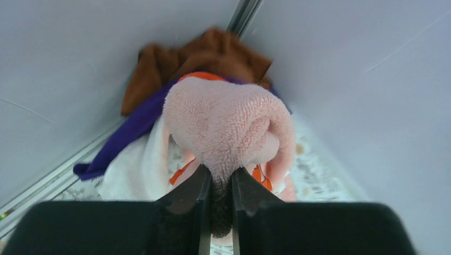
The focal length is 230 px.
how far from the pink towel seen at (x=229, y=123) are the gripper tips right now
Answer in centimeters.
About 5.0 cm.
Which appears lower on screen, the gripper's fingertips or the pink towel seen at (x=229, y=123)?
The gripper's fingertips.
